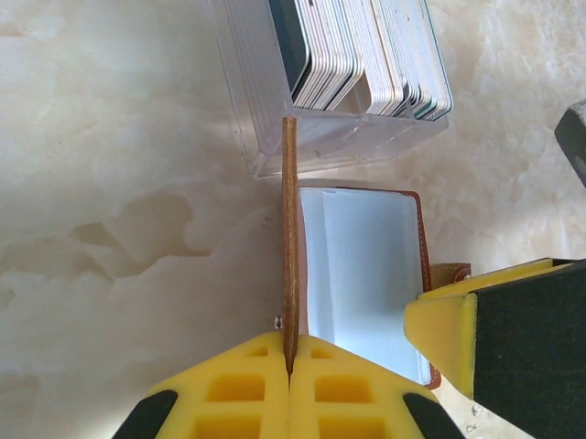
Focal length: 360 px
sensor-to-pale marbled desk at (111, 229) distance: 4.8 inches
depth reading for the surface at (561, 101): 14.0 inches
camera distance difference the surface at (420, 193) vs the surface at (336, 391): 5.5 inches
